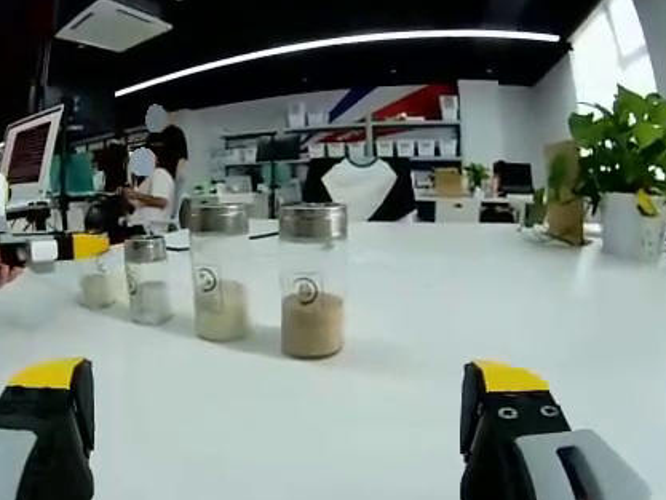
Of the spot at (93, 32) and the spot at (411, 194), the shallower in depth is the spot at (411, 194).
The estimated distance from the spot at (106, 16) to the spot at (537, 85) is 5.29 m.
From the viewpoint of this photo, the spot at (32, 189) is 0.57 m away.
